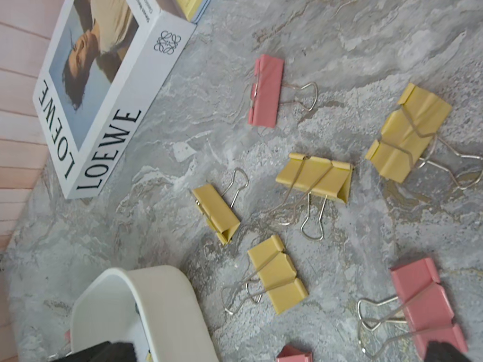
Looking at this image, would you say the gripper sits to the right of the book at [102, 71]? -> Yes.
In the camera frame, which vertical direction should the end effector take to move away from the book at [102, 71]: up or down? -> Down.
